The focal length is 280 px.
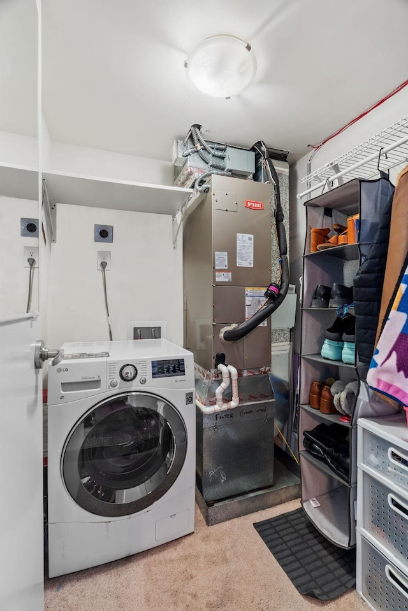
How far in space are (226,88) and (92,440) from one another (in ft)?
6.44

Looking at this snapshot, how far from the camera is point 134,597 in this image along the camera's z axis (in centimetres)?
128

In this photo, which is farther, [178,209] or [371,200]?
[178,209]

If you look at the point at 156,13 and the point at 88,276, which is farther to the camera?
the point at 88,276

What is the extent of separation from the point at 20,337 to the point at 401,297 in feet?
4.13

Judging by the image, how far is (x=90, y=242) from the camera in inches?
84.0

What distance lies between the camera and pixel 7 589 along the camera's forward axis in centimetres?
51

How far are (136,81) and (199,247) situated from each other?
1.03m

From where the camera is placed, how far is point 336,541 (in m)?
1.42

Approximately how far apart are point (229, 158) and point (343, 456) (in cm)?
210

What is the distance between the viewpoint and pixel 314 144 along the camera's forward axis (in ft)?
7.27

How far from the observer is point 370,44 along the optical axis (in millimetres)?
1363

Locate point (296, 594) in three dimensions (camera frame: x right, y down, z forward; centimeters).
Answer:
(43, 134, 129)

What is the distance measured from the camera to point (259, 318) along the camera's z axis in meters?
1.87

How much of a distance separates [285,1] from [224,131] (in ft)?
3.04

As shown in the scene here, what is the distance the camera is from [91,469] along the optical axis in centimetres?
139

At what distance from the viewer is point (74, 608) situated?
1.24 meters

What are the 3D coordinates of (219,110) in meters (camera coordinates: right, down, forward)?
(0.10, -1.29, 1.85)

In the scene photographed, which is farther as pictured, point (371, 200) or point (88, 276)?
point (88, 276)

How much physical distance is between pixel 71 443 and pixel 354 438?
136 cm

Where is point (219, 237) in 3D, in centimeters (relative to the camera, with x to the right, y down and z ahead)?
(10, -46, 188)

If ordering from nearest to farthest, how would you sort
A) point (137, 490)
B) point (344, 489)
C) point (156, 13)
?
1. point (156, 13)
2. point (137, 490)
3. point (344, 489)

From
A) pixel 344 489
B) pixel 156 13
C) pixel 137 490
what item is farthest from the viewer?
pixel 344 489
